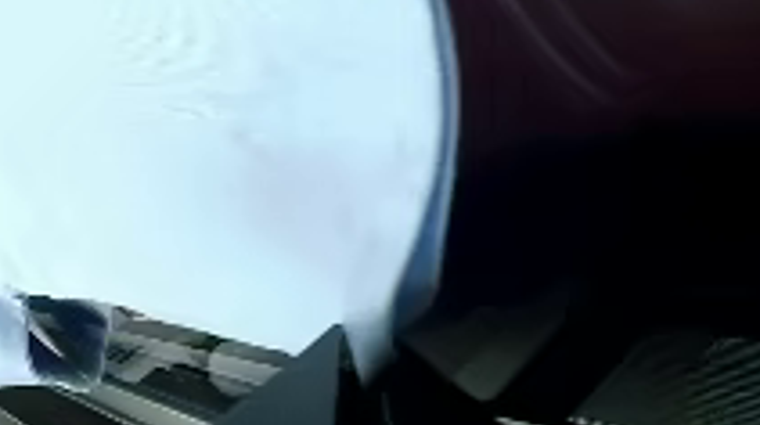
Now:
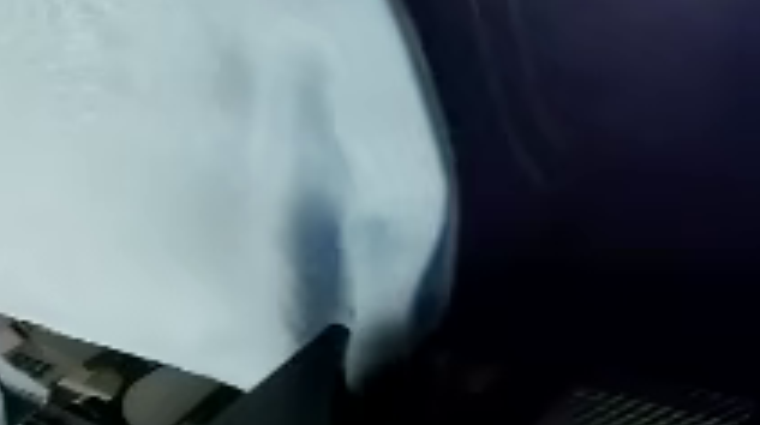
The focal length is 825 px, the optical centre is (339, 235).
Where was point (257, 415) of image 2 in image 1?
on the gripper
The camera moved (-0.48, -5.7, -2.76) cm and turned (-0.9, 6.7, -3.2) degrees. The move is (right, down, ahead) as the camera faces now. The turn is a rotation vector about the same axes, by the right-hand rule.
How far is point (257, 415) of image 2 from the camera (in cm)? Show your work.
Same point in image 1: it moves with the camera, so can't triangulate
Depth ≈ 14.3 cm
